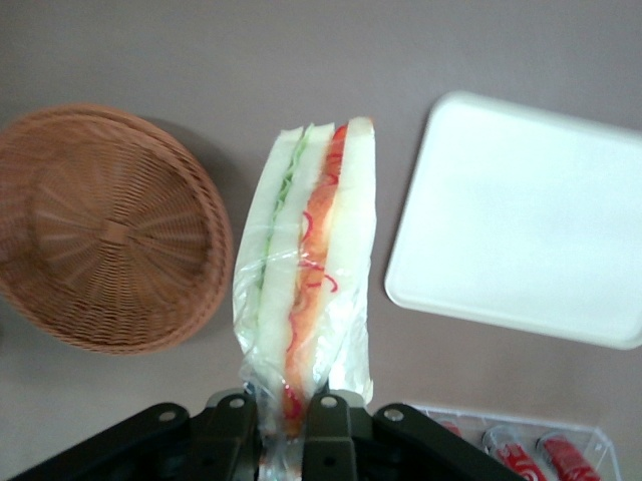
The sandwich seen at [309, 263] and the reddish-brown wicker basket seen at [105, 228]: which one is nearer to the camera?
sandwich

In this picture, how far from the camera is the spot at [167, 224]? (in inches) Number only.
18.6

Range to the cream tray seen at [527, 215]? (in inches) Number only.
19.1

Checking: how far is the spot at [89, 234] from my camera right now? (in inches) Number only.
18.8

